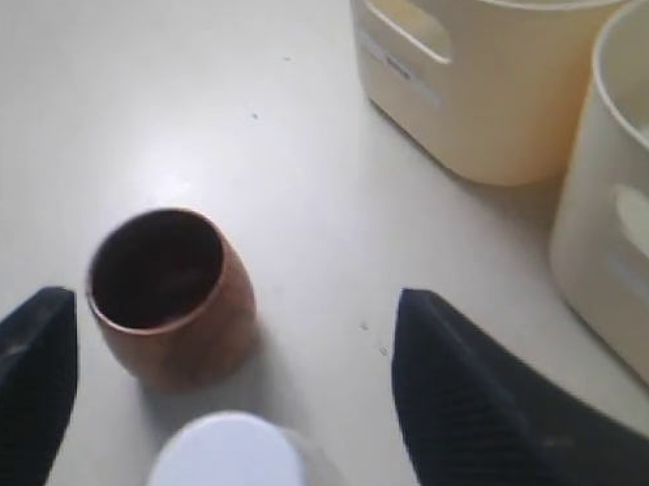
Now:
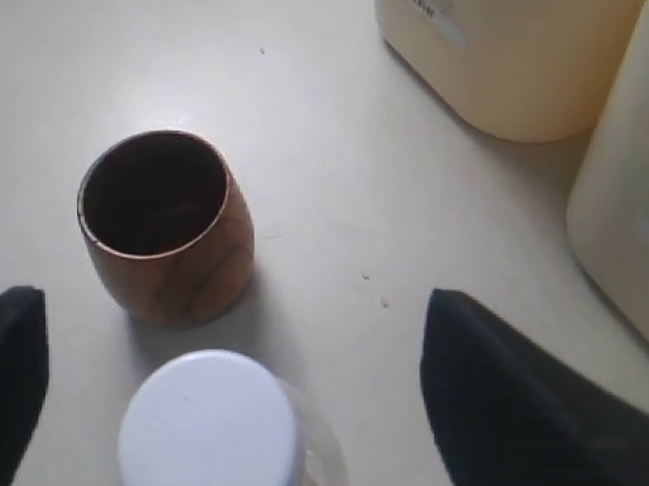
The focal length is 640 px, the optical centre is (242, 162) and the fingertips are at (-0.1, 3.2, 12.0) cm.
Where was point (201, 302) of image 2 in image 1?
[207, 367]
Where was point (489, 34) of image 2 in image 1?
[460, 96]
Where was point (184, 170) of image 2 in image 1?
[183, 245]
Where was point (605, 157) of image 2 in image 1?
[576, 204]
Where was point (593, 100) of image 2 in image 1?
[560, 148]
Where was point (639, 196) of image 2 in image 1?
[608, 240]
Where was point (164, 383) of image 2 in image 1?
[184, 449]
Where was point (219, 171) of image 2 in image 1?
[216, 243]
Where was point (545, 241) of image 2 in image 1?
[531, 280]
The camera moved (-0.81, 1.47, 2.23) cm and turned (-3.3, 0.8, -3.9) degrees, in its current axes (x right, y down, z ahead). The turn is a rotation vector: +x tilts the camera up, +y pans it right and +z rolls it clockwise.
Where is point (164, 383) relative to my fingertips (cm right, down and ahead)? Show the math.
Match in image 1: (184, 449)
Lens distortion: too large to triangulate
Depth by eye ≈ 14.1 cm
Right of the camera = (x - centre x) · depth / focal length = (164 - 242) · 14.1 / 640 = -1.7 cm
Down from the camera = (y - centre y) · depth / focal length = (383 - 162) · 14.1 / 640 = 4.9 cm
Offset = (right, down, depth) - fingertips = (-1.7, 4.9, 14.1) - (-0.1, 3.2, 12.0) = (-1.6, 1.7, 2.1) cm
Between the fingers? no
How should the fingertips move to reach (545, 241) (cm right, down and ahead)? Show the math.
Match in image 1: (531, 280)
Lens distortion: small
Corrected for the turn = (531, 280) rotated by (3.3, -0.8, 3.9) degrees = (510, 260)
Parallax in x = 510 - 545 = -35 px
Pixels from centre = 510 - 242 = 268 px
Depth = (focal length · move right - pixels from centre · move ahead) / parallax = (640 · (-0.81) - 268 · 2.23) / (-35) = (-518.4 - 597.64) / (-35) = -1116.04 / (-35) = 31.9 cm
Right of the camera ≈ 15.0 cm
Down from the camera ≈ 3.9 cm
Offset = (right, down, depth) - fingertips = (15.0, 3.9, 31.9) - (-0.1, 3.2, 12.0) = (15.1, 0.7, 19.9) cm
Between the fingers? no
